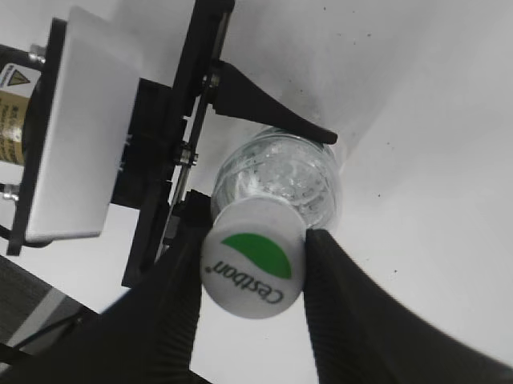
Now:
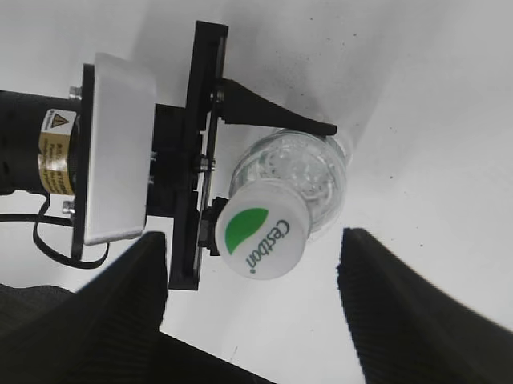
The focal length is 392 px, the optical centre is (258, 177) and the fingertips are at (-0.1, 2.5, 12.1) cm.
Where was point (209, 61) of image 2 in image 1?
[207, 37]
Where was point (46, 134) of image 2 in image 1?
[0, 92]
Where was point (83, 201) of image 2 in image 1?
[32, 187]
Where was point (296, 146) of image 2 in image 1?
[292, 155]
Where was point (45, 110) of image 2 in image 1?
[4, 64]
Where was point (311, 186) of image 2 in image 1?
[303, 202]
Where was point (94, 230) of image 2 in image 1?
[40, 226]
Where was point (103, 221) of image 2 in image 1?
[53, 217]
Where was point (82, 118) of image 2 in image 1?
[42, 85]
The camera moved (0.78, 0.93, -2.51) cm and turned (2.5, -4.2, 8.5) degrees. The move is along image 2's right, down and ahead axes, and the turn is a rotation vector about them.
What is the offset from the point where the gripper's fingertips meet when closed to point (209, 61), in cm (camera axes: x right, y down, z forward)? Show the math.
In image 1: (207, 37)
Lens distortion: small
Corrected for the turn = (207, 37) rotated by (-2.5, 4.2, -8.5) degrees = (218, 64)
Shift in x = 218 − 209 = 9 px, too small to triangulate
Depth by eye ≈ 22.0 cm
Right of the camera = (x − centre x) × depth ÷ focal length = (209 − 258) × 22.0 ÷ 392 = -2.8 cm
Down from the camera = (y − centre y) × depth ÷ focal length = (61 − 177) × 22.0 ÷ 392 = -6.5 cm
From the fingertips = (right, down, depth) − fingertips = (-2.8, -6.5, 22.0) − (-0.1, 2.5, 12.1) = (-2.7, -9.0, 9.9) cm
If I closed now, would that point be between the fingertips? no
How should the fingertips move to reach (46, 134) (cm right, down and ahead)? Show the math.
In image 1: (0, 92)
Lens distortion: small
Corrected for the turn = (0, 92) rotated by (-2.5, 4.2, -8.5) degrees = (33, 148)
Shift in y = 148 − 134 = 14 px
Pixels from centre = 148 − 177 = -29 px
Depth = (focal length × move down − pixels from centre × move ahead) ÷ shift = (392 × 0.93 − (-29) × (-2.51)) ÷ 14 = (364.56 − 72.79) ÷ 14 = 291.77 ÷ 14 = 20.8 cm
Right of the camera = (x − centre x) × depth ÷ focal length = (46 − 258) × 20.8 ÷ 392 = -11.2 cm
Down from the camera = (y − centre y) × depth ÷ focal length = (134 − 177) × 20.8 ÷ 392 = -2.3 cm
From the fingertips = (right, down, depth) − fingertips = (-11.2, -2.3, 20.8) − (-0.1, 2.5, 12.1) = (-11.1, -4.8, 8.7) cm
If I closed now, would that point be between the fingertips? no
